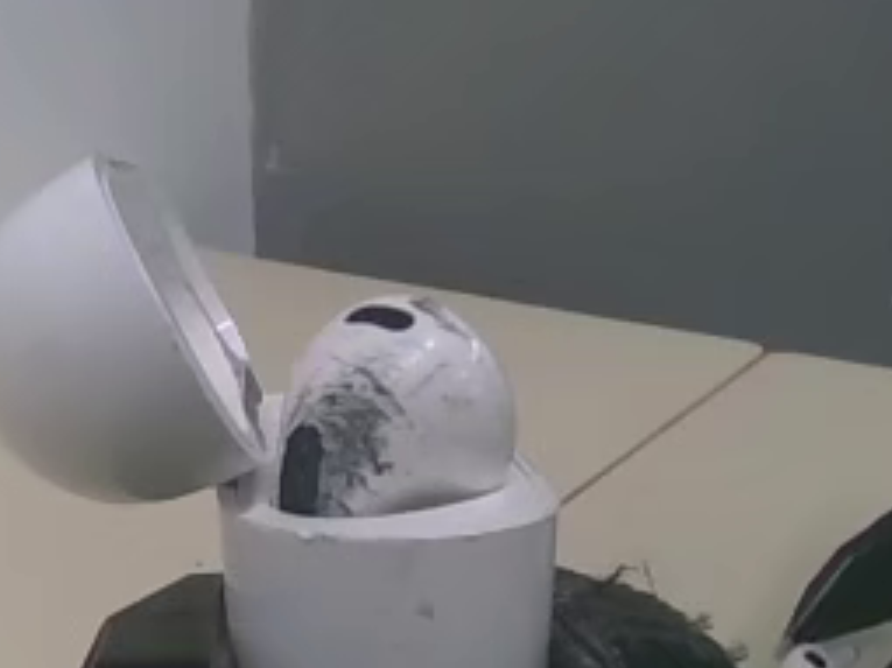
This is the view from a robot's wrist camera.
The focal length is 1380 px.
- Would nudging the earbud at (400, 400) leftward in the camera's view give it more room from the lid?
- No.
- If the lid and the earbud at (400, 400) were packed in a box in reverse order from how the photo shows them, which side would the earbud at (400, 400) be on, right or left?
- Left.
